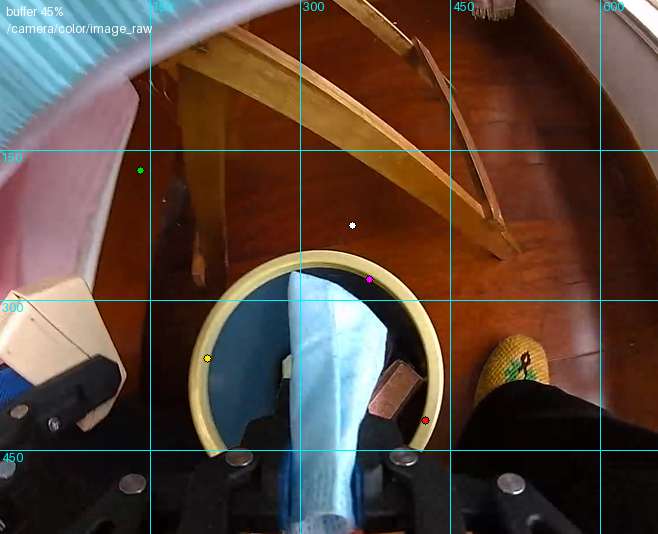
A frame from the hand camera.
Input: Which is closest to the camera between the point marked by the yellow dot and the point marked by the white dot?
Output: the point marked by the yellow dot
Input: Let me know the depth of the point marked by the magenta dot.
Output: around 32.0cm
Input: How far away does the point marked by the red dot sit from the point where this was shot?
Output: around 24.4cm
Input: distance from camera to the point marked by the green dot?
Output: around 50.8cm
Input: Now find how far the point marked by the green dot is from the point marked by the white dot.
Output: around 37.9cm
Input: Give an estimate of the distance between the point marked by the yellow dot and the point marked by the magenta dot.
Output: around 17.5cm
